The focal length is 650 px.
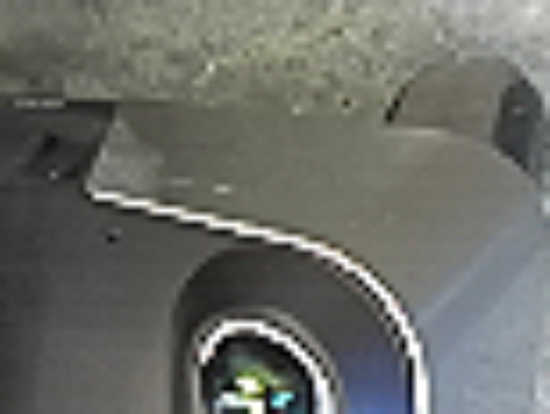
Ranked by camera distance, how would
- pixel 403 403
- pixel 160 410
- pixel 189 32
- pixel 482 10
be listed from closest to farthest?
pixel 403 403 → pixel 160 410 → pixel 482 10 → pixel 189 32

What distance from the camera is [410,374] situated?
0.713 feet

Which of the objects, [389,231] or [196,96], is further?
[196,96]

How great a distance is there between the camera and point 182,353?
261 millimetres

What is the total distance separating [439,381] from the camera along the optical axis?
22.2cm

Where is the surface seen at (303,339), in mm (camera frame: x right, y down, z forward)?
(9, 44, 221)

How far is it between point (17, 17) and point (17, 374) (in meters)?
0.422

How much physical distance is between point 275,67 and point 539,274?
0.275 m

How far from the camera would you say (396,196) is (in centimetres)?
25.4

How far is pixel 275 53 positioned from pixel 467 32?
0.456 ft

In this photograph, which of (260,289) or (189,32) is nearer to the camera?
(260,289)

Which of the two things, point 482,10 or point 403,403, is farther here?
point 482,10

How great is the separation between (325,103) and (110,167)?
0.785ft

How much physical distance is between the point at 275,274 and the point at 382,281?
0.120 ft

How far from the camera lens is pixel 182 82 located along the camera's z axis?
54.7cm

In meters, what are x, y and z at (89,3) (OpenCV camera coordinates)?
(-0.168, -0.186, 0.566)

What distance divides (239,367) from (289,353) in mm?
21

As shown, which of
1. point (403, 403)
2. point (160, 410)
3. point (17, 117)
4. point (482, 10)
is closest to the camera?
point (403, 403)

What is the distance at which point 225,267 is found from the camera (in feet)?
0.795

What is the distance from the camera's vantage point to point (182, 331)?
25.9cm

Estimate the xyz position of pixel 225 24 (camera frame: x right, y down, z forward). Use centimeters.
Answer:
(-4.0, -14.6, 51.1)

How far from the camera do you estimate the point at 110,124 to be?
0.344 m

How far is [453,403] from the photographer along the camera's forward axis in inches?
9.19
